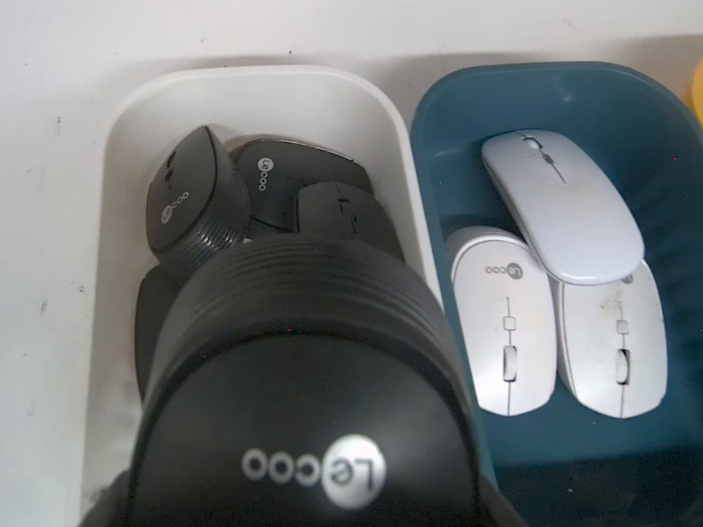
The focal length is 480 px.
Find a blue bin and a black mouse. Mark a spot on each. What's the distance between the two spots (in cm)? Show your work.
Blue bin: pixel (696, 508), depth ≈ 24.8 cm
Black mouse: pixel (342, 212), depth ≈ 25.4 cm
Offset across the image ≈ 23.0 cm
Depth offset = 25.4 − 24.8 = 0.6 cm
Total distance = √(offset across the image² + depth offset²) = √(23.0² + 0.6²) = 23.0 cm
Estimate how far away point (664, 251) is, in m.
0.29
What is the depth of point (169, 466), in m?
0.07
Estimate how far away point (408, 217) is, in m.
0.25
